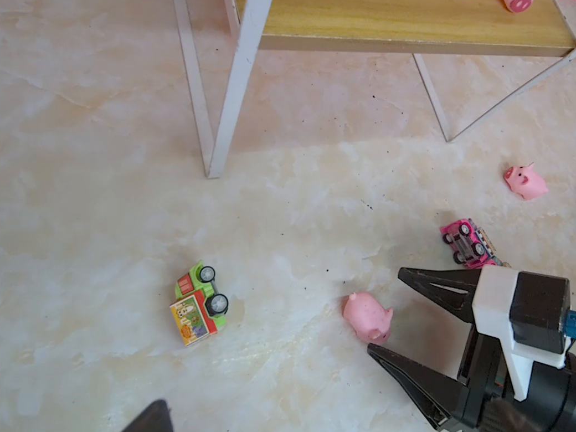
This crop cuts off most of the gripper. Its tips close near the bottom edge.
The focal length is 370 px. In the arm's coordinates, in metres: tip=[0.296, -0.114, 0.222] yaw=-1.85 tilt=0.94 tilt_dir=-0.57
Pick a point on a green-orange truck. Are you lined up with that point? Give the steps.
Green-orange truck: at (200, 303)
Going straight down, the gripper lands at: (226, 393)
Gap right in the picture ~ -0.028 m
Gap up in the picture ~ 0.054 m
Picture right, in the arm's axes = (cos(yaw), sin(yaw)) = (cos(-1.85), sin(-1.85)) = (-0.276, -0.961)
Picture up, in the arm's axes = (-sin(yaw), cos(yaw)) = (0.961, -0.276)
Move = gap right * picture right + gap up * picture up = -0.028 * (-0.276, -0.961) + 0.054 * (0.961, -0.276) = (0.060, 0.012) m
Goal = tip + move = (0.296, -0.114) + (0.060, 0.012) = (0.356, -0.102) m
Length of the move = sqrt(0.060**2 + 0.012**2) = 0.061 m
Lined up (within 0.02 m)? 0.061 >= 0.02, so no
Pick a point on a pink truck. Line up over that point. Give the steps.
Pink truck: at (468, 241)
Going straight down, the gripper lands at: (226, 393)
Gap right in the picture ~ 0.223 m
Gap up in the picture ~ 0.129 m
Picture right, in the arm's axes = (cos(yaw), sin(yaw)) = (cos(-1.85), sin(-1.85)) = (-0.276, -0.961)
Picture up, in the arm's axes = (-sin(yaw), cos(yaw)) = (0.961, -0.276)
Move = gap right * picture right + gap up * picture up = 0.223 * (-0.276, -0.961) + 0.129 * (0.961, -0.276) = (0.062, -0.250) m
Goal = tip + move = (0.296, -0.114) + (0.062, -0.250) = (0.358, -0.364) m
Length of the move = sqrt(0.062**2 + (-0.250)**2) = 0.258 m
Lined up before the move (within 0.02 m)? 0.258 >= 0.02, so no
